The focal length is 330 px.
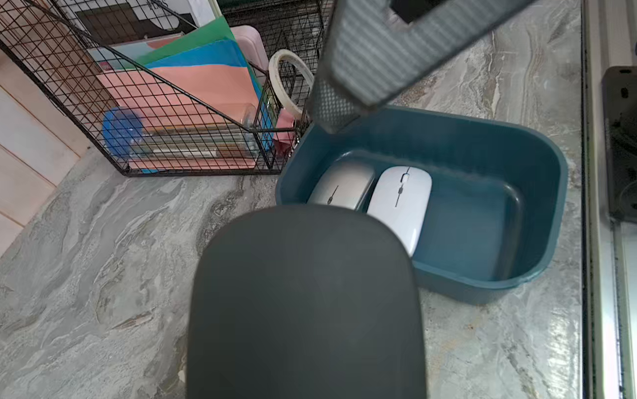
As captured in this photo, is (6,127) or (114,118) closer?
(114,118)

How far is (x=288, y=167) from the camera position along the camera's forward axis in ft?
1.142

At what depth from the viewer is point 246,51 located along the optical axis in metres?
0.482

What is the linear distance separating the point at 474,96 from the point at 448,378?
1.075ft

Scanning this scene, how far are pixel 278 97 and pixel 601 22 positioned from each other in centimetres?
43.3

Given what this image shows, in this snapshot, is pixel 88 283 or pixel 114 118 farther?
pixel 114 118

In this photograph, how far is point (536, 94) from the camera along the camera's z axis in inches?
16.77

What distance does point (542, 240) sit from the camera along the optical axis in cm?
26.8

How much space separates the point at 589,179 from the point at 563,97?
0.361 ft

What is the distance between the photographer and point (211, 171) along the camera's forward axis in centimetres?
45.6

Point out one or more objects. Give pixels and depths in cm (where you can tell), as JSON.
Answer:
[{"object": "black mouse", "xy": [307, 338]}, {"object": "white mouse", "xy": [402, 205], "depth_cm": 33.8}, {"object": "storage box", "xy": [548, 174], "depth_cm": 30.7}]

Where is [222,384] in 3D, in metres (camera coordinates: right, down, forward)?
(-0.020, 0.037, 0.067)

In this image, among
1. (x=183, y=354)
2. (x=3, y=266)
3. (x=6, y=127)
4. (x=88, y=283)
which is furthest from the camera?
(x=6, y=127)

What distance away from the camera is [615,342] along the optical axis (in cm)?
26.8

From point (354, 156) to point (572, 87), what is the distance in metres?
0.268

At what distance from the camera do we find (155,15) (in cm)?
39.8

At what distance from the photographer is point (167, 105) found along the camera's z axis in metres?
0.471

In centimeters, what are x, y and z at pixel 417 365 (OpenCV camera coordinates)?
(2.2, 3.4, 7.1)
